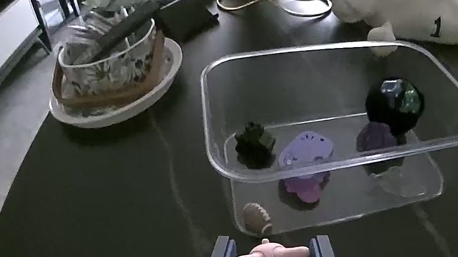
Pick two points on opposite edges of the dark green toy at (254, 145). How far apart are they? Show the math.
True span ≈ 3.8 cm
Edge pixels: (236, 144), (273, 146)
Span in pixels = √((273 - 236)² + (146 - 144)²) = 37 px
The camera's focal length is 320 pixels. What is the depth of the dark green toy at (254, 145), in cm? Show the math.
Distance = focal length · true span / span in pixels = 320 · 3.8 / 37 = 32.9 cm
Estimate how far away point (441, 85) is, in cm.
28.7
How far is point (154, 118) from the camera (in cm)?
37.7
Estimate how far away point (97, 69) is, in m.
0.34
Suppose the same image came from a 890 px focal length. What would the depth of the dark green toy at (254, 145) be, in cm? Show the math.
Distance = focal length · true span / span in pixels = 890 · 3.8 / 37 = 91.4 cm
